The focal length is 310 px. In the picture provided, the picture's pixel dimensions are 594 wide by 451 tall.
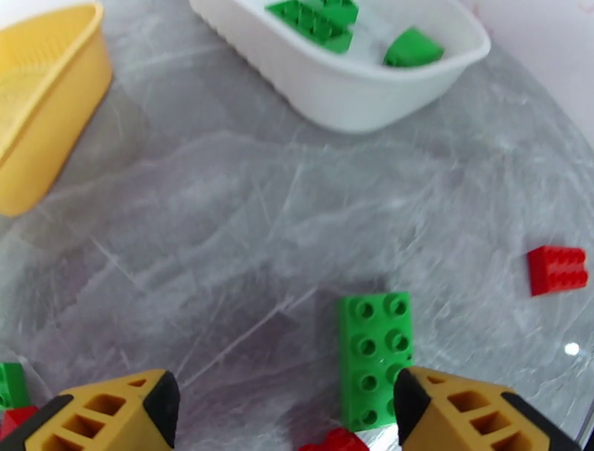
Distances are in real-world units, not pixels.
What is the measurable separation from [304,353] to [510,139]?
232 millimetres

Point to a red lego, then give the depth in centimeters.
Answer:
(335,441), 11.3 centimeters

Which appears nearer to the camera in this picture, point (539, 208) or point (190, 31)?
point (539, 208)

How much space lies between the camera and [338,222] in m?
0.16

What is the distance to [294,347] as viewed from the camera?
0.14 metres

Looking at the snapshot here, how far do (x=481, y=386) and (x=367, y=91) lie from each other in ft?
0.42

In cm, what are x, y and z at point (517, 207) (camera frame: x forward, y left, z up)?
(17.9, -16.7, 1.8)

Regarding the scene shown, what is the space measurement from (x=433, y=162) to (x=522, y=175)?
0.09 metres

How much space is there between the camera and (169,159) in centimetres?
16.9

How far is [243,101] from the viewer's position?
185 mm

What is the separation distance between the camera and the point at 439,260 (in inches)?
6.35

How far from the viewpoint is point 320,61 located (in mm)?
117

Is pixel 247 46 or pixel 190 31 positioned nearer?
pixel 247 46

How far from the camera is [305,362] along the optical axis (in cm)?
14.1

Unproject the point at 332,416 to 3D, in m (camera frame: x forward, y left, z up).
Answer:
(0.133, -0.022, -0.091)

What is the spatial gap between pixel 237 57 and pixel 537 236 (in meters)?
0.26

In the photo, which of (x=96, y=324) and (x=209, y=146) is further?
(x=209, y=146)

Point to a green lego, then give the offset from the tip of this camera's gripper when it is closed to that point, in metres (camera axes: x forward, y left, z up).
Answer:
(373,356), offset (0.032, -0.034, -0.005)

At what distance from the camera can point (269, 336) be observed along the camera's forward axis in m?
0.14
